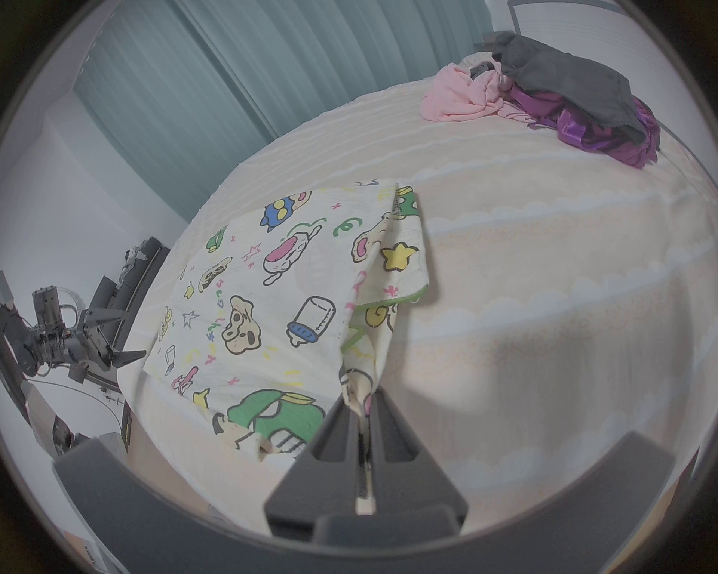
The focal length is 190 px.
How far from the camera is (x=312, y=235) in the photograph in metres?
0.139

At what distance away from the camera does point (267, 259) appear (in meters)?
0.146

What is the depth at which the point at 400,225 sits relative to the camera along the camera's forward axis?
123 mm

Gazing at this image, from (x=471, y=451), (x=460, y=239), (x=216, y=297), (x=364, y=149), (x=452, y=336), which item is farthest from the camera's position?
(x=364, y=149)

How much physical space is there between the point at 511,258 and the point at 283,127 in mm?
1649

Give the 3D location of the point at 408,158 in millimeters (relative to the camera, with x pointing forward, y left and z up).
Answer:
(205, -61, 158)

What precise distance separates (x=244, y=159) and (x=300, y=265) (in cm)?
173.5

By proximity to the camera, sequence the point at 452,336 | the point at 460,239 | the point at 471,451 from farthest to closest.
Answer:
1. the point at 460,239
2. the point at 452,336
3. the point at 471,451

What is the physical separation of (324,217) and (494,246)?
0.406ft

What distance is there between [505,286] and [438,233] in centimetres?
6.1

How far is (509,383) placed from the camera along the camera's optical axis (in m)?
0.072

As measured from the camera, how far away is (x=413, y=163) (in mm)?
195

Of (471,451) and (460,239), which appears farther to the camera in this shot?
(460,239)

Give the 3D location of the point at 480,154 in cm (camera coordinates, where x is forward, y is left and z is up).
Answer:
(16.2, -13.3, 14.5)

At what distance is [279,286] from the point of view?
12.7 centimetres

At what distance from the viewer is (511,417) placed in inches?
2.50

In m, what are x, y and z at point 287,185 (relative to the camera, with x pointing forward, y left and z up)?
(0.317, 0.129, 0.187)

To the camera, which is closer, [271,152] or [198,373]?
[198,373]

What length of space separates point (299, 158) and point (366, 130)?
6.78 inches

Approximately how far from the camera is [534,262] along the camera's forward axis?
0.309ft

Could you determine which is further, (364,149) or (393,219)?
(364,149)

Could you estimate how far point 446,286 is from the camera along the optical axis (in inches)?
4.40

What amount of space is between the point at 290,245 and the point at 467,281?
0.414 feet
